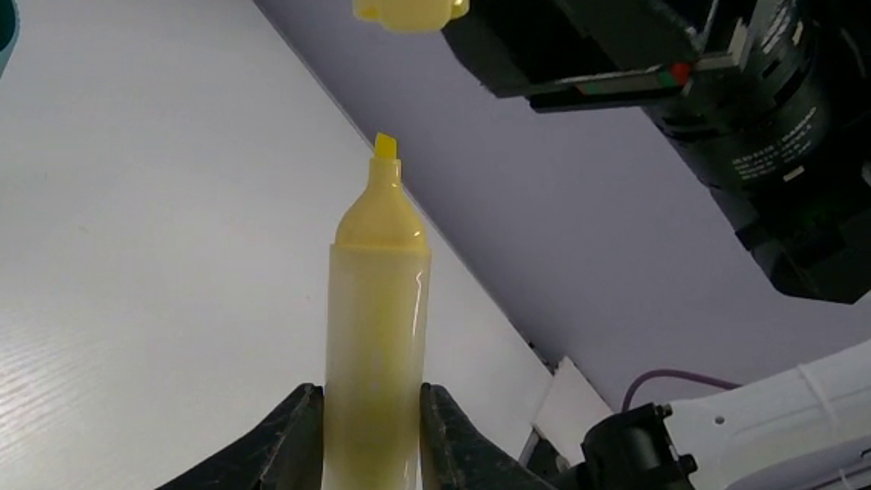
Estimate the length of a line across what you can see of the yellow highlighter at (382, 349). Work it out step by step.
Actual size ≈ 2.2 cm
Edges: (328, 347), (422, 351)
Apparent size = √((422 - 328)² + (351 - 347)²) = 94 px
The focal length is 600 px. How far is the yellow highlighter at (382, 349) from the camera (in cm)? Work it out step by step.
Depth = focal length · actual size / apparent size = 600 · 2.2 / 94 = 14.0 cm
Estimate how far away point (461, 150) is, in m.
0.756
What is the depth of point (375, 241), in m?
0.132
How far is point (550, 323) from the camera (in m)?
0.784
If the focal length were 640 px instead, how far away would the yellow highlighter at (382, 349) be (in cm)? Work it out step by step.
Depth = focal length · actual size / apparent size = 640 · 2.2 / 94 = 15.0 cm
